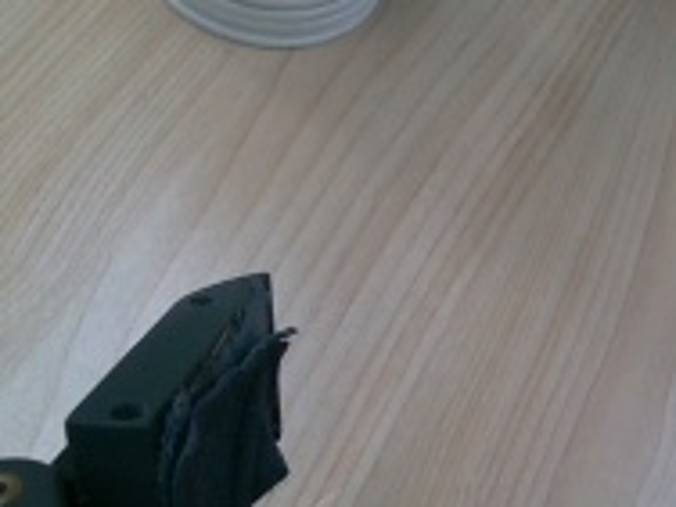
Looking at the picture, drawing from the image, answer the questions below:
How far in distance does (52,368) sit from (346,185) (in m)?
0.085

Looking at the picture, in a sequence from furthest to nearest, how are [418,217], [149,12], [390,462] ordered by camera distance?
[149,12] > [418,217] > [390,462]

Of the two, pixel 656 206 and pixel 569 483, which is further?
pixel 656 206

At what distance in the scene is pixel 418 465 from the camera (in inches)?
7.08

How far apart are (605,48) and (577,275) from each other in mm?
86

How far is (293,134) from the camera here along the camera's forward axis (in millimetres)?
219

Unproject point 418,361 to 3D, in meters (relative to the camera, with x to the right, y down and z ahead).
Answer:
(0.020, 0.027, 0.192)

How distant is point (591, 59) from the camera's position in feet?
0.811

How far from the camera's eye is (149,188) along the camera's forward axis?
206mm

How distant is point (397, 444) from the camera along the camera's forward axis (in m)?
0.182

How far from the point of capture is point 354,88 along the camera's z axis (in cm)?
22.9

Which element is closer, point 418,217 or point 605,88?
point 418,217

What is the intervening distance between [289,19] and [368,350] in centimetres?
9.6

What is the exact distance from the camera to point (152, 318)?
0.190m

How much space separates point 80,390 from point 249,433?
0.322 feet

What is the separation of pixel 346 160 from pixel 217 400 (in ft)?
0.459

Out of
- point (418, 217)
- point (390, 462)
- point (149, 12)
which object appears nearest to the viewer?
point (390, 462)

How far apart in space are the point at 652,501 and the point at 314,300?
0.322 feet

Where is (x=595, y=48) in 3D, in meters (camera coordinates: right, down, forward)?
(0.083, -0.066, 0.249)

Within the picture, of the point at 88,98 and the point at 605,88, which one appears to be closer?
the point at 88,98

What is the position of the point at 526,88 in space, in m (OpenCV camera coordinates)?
(0.058, -0.050, 0.238)

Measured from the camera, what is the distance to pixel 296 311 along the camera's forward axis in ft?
0.641

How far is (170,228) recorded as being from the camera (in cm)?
20.2
